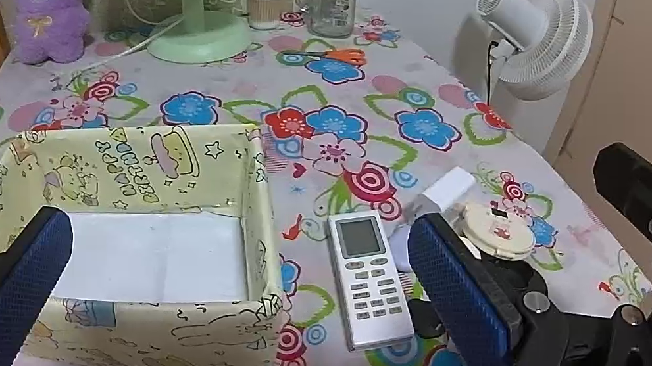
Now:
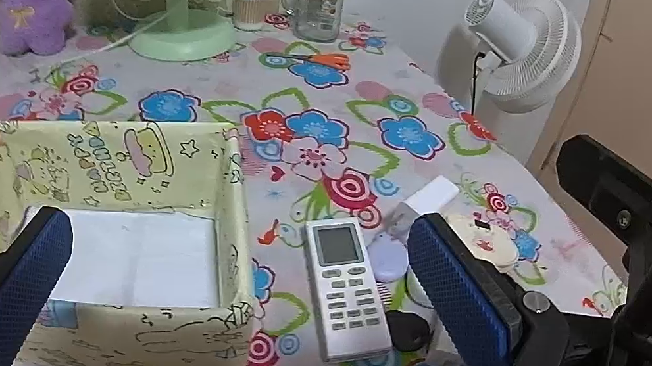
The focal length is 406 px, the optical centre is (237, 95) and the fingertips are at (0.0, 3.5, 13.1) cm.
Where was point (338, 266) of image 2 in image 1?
[361, 258]
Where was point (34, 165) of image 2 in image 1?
[63, 172]
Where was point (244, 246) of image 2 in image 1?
[271, 242]
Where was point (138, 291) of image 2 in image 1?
[168, 288]
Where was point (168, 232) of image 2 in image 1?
[195, 231]
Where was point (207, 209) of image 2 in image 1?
[233, 207]
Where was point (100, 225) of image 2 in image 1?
[129, 227]
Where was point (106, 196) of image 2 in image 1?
[134, 198]
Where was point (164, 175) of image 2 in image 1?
[190, 176]
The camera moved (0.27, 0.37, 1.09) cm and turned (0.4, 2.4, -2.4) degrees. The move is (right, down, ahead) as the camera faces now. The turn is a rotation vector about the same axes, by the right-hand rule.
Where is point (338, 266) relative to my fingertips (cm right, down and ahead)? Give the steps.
In image 1: (361, 258)
Lens distortion: too large to triangulate
Depth by eye ≈ 27.2 cm
Right of the camera ≈ 7.4 cm
Down from the camera ≈ 12.5 cm
Offset = (right, down, depth) − fingertips = (7.4, 12.5, 27.2) − (0.0, 3.5, 13.1) = (7.4, 9.0, 14.1) cm
If I closed now, would that point be between the fingertips? no
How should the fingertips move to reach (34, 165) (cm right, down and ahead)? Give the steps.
In image 1: (63, 172)
Lens distortion: too large to triangulate
Depth by eye ≈ 29.1 cm
Right of the camera ≈ -16.2 cm
Down from the camera ≈ 5.6 cm
Offset = (right, down, depth) − fingertips = (-16.2, 5.6, 29.1) − (0.0, 3.5, 13.1) = (-16.2, 2.1, 16.0) cm
If I closed now, would that point be between the fingertips? no
